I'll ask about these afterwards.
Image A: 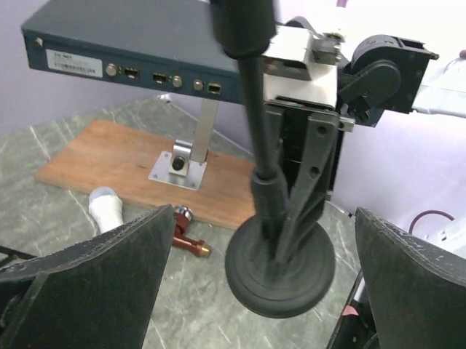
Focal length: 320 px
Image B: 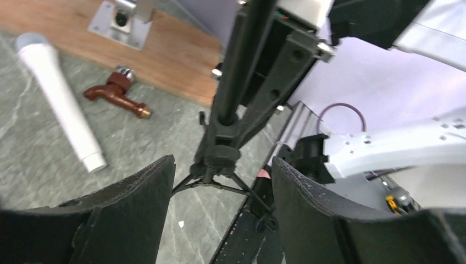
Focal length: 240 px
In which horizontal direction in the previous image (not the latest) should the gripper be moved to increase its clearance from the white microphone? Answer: right
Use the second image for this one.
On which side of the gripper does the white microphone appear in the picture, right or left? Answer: left
